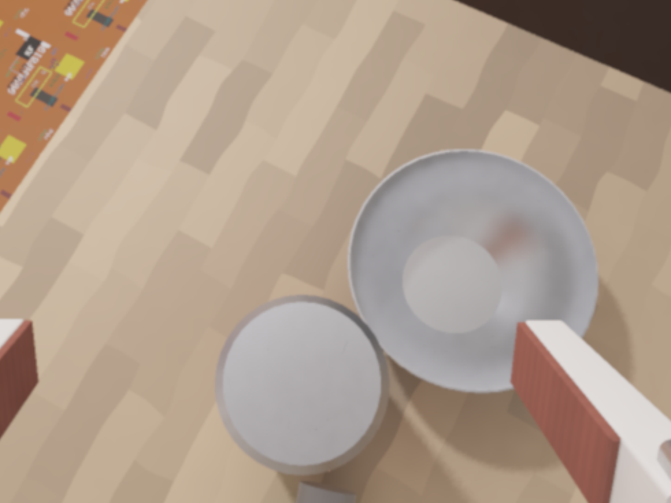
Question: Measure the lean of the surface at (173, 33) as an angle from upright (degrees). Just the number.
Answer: 90

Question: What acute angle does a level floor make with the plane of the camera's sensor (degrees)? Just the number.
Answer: 14

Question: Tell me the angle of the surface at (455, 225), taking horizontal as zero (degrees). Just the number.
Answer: 36

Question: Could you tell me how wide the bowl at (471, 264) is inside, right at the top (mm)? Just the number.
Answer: 127

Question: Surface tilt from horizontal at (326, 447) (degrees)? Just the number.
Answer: 0

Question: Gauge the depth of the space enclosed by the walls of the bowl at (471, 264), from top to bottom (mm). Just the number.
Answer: 52

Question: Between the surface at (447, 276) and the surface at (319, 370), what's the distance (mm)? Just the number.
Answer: 146

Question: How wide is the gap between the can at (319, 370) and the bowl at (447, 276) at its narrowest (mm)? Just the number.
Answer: 5

